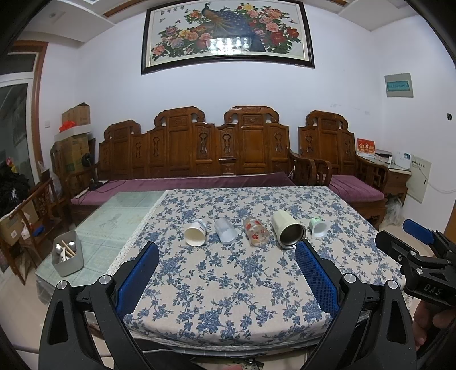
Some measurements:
Input: between the white paper cup @ x=195, y=234 and the carved wooden sofa @ x=199, y=159 which is further from camera
Output: The carved wooden sofa.
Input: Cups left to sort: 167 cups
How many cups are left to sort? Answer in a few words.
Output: 167 cups
Input: What gripper opening do I need for the white paper cup @ x=195, y=234?
Output: 2.9 in.
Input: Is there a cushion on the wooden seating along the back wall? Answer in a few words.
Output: Yes, a long purplish one.
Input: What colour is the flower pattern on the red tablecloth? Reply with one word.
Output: Blue; the tablecloth is white.
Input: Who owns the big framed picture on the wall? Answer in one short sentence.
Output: I can't tell from the photo who owns it.
